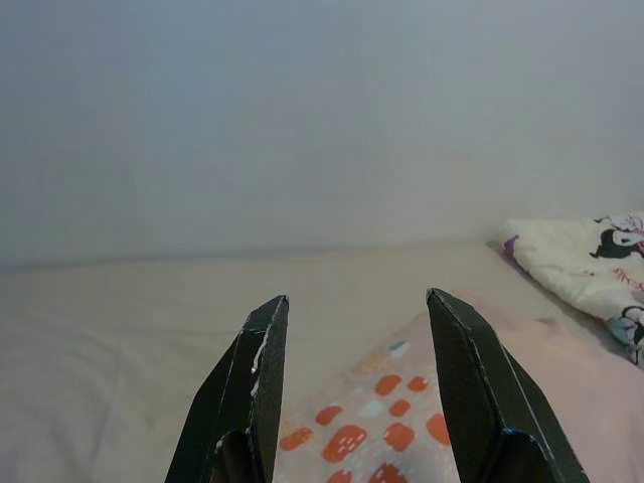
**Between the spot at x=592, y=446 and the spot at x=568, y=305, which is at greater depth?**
The spot at x=568, y=305

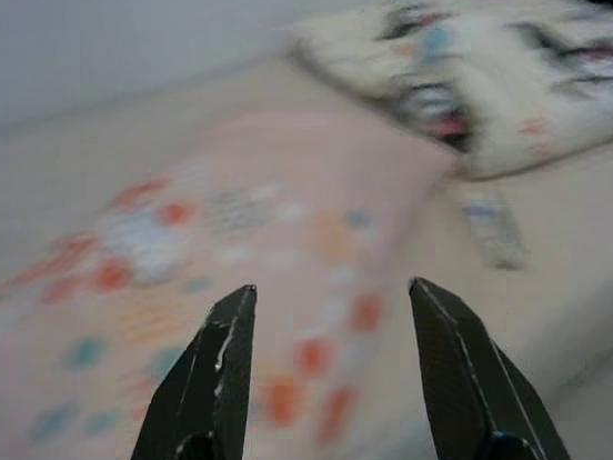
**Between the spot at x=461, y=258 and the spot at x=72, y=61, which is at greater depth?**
The spot at x=72, y=61

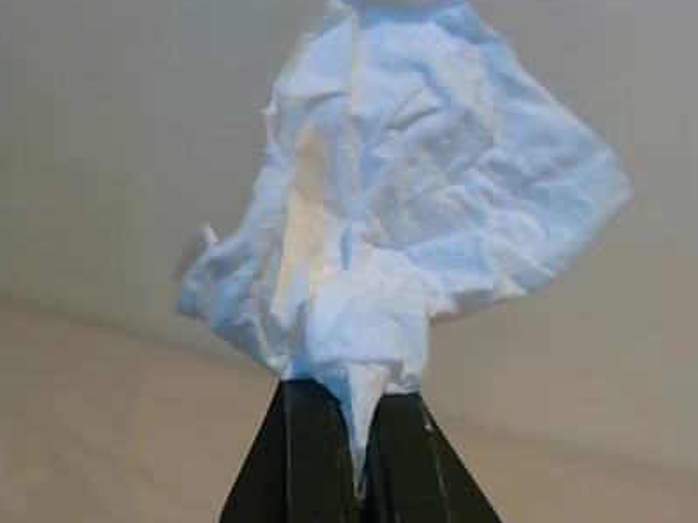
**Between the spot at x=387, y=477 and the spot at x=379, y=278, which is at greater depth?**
The spot at x=379, y=278

